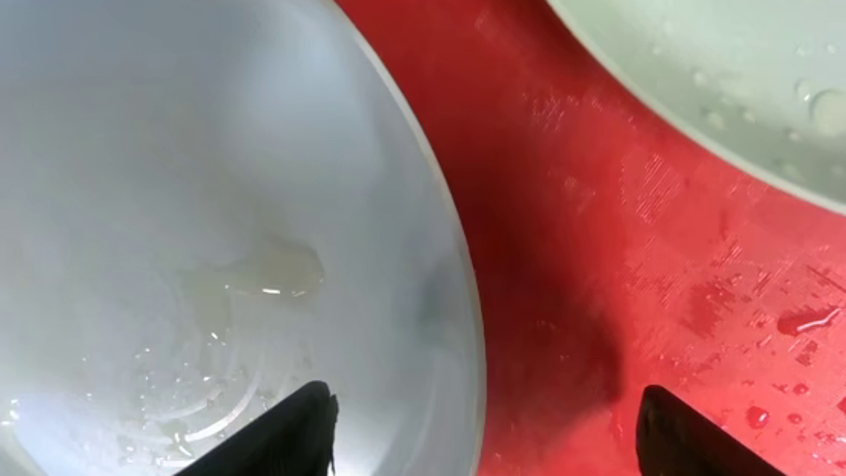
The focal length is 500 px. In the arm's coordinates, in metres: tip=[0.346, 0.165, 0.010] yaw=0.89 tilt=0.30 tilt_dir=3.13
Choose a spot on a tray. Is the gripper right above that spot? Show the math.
Tray: at (609, 245)
Spot straight below the gripper: (496, 366)
Gap right in the image: about 0.023 m
Gap up in the image: about 0.029 m
Image right, in the arm's axes = (cos(yaw), sin(yaw)) = (cos(0.89), sin(0.89)) = (0.629, 0.777)
Image up, in the arm's axes = (-sin(yaw), cos(yaw)) = (-0.777, 0.629)
Move = gap right * image right + gap up * image up = 0.023 * (0.629, 0.777) + 0.029 * (-0.777, 0.629) = (-0.008, 0.036) m
New position = tip + move = (0.346, 0.165) + (-0.008, 0.036) = (0.338, 0.201) m
Distance to move = sqrt((-0.008)^2 + 0.036^2) = 0.037 m
Lined up (within 0.02 m)? 0.037 >= 0.02, so no
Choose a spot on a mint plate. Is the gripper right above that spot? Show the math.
Mint plate: at (791, 63)
Spot straight below the gripper: (496, 366)
Gap right in the image: about 0.051 m
Gap up in the image: about 0.064 m
Image right, in the arm's axes = (cos(yaw), sin(yaw)) = (cos(0.89), sin(0.89)) = (0.629, 0.777)
Image up, in the arm's axes = (-sin(yaw), cos(yaw)) = (-0.777, 0.629)
Move = gap right * image right + gap up * image up = 0.051 * (0.629, 0.777) + 0.064 * (-0.777, 0.629) = (-0.018, 0.080) m
New position = tip + move = (0.346, 0.165) + (-0.018, 0.080) = (0.328, 0.245) m
Distance to move = sqrt((-0.018)^2 + 0.080^2) = 0.082 m
Lined up (within 0.02 m)? 0.082 >= 0.02, so no
